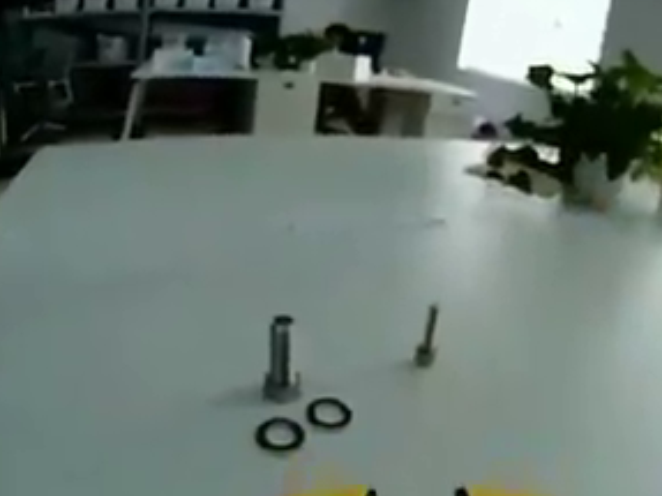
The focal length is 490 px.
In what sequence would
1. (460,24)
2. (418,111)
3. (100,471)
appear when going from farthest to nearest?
(460,24), (418,111), (100,471)

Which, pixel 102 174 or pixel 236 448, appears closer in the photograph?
pixel 236 448

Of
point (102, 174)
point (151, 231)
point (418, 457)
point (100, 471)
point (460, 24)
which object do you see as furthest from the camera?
point (460, 24)

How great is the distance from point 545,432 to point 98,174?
33.21 inches

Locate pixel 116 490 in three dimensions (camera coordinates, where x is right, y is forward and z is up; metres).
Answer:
(-0.148, 0.274, -0.154)

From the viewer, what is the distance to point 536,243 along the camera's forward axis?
28.57 inches

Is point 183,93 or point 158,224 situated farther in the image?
point 183,93

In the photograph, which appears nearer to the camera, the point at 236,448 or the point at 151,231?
the point at 236,448

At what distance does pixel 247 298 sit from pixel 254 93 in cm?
286.1

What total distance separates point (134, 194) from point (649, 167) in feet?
3.389

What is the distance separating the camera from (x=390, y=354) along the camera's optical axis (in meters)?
0.437

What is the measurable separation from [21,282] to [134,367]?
0.227 metres

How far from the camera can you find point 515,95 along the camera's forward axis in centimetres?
359.4

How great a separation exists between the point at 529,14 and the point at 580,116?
3.128m

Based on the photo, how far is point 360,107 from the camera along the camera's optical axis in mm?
4243

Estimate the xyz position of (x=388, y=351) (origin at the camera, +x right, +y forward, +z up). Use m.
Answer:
(0.052, 0.442, -0.095)

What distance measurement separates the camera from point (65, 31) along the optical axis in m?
4.485

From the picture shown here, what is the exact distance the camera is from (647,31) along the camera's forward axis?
2.261 metres

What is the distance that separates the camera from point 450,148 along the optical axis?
1285mm

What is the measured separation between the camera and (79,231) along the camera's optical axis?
24.32 inches

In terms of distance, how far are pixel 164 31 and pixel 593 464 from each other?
564.1 centimetres

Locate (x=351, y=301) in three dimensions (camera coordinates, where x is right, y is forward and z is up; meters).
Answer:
(0.022, 0.519, -0.056)

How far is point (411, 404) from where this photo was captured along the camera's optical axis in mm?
377
